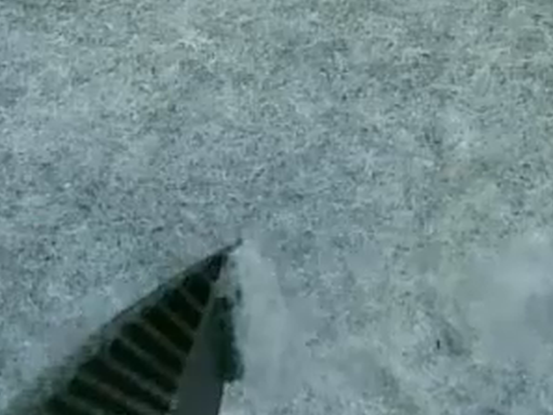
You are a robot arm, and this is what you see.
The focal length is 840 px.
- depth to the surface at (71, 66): 21 cm.
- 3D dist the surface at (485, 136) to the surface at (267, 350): 7 cm.
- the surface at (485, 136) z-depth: 19 cm.
